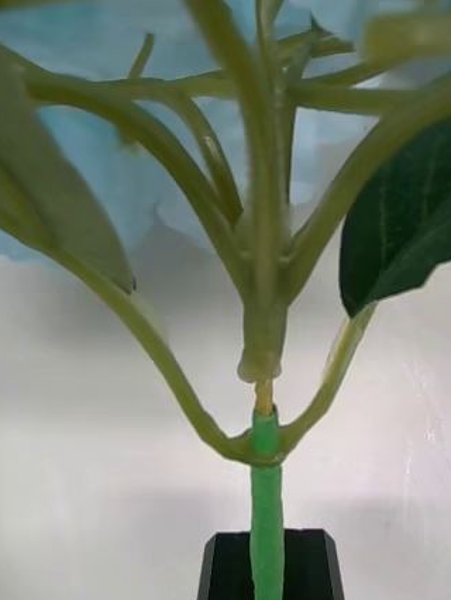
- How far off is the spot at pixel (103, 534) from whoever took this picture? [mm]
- The spot at pixel (103, 534) lies at roughly 150mm from the camera.
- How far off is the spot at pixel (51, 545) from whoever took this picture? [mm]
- The spot at pixel (51, 545) lies at roughly 153mm from the camera.
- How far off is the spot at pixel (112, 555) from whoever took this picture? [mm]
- The spot at pixel (112, 555) lies at roughly 151mm from the camera.
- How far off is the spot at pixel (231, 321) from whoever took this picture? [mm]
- The spot at pixel (231, 321) lies at roughly 131mm from the camera.
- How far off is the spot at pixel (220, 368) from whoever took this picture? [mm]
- The spot at pixel (220, 368) lies at roughly 133mm from the camera.
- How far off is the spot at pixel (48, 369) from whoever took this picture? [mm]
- The spot at pixel (48, 369) lies at roughly 140mm from the camera.
